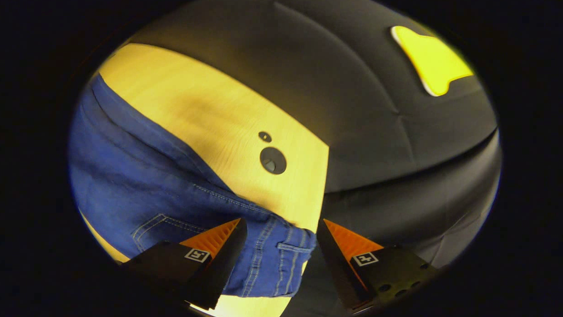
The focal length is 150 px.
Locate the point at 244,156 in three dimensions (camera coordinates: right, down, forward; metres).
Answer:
(-0.058, -0.003, 0.224)

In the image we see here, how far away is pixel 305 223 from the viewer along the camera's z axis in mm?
237

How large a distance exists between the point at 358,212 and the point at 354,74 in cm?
47.1

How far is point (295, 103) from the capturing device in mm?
275

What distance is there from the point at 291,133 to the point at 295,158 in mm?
68

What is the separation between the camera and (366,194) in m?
0.435

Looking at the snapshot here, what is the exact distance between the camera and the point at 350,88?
205 mm

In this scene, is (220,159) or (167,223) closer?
(167,223)

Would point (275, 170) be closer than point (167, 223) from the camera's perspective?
No

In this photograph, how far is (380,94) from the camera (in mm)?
190

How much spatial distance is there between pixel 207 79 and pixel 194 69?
0.059 m

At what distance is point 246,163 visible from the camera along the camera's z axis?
22.1cm

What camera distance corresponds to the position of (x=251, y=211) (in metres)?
0.179

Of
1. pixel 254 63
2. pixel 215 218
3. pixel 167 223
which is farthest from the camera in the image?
pixel 254 63

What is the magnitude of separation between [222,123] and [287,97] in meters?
0.139

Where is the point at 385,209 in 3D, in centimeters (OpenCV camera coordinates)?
(34.0, 18.7, 35.7)

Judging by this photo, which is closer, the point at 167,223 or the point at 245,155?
the point at 167,223

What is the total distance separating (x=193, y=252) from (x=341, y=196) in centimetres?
54.8

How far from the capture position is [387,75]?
0.152 meters

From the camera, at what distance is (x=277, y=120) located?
30.8 centimetres

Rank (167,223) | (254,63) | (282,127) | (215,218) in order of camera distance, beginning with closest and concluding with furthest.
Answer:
1. (167,223)
2. (215,218)
3. (254,63)
4. (282,127)

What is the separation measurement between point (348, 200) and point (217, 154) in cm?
48.1

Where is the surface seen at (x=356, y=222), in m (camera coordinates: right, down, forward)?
(0.264, 0.253, 0.419)
